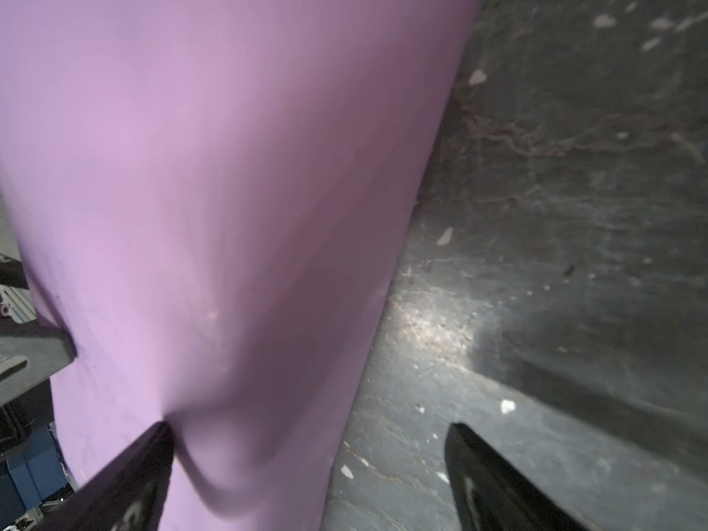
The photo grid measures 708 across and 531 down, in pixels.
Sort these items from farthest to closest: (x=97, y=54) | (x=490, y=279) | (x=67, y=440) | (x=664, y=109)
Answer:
(x=67, y=440)
(x=490, y=279)
(x=664, y=109)
(x=97, y=54)

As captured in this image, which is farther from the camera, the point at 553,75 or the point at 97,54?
the point at 553,75

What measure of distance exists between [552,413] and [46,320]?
0.685ft

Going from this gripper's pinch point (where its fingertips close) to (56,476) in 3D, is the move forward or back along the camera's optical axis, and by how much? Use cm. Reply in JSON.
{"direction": "forward", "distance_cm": 51.1}

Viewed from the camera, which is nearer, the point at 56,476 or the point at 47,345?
the point at 47,345

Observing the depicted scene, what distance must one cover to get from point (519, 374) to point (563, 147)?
6.9 cm

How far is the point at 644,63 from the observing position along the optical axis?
80mm

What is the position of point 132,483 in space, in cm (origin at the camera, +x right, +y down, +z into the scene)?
(-5.3, 4.9, 6.4)

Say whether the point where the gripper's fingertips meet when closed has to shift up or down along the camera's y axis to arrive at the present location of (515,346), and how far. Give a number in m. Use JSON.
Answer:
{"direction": "up", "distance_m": 0.025}

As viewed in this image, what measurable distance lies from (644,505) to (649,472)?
0.01 m

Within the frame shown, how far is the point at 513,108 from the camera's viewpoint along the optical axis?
9.2 centimetres

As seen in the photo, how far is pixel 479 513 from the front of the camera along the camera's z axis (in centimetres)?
8.9

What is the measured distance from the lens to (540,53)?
3.39 inches

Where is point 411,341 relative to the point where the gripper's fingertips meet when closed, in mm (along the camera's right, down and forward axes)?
(37, -21, 33)

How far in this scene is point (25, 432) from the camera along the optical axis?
0.30 metres

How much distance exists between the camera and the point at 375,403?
0.14 metres

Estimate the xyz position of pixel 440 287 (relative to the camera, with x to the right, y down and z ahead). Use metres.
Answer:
(0.031, 0.008, 0.115)

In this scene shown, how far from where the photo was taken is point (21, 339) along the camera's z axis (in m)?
0.10

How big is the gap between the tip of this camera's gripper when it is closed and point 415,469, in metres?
0.08

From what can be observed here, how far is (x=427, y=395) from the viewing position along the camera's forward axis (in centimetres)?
13.0

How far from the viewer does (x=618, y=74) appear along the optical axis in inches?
3.22

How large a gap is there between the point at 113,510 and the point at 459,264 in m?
0.11

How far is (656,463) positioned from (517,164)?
0.09 m

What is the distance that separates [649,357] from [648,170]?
4.8cm

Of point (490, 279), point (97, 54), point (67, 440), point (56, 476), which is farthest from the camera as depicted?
point (56, 476)

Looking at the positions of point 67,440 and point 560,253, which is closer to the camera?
point 560,253

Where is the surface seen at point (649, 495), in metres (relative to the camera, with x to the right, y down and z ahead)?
(0.089, 0.066, 0.105)
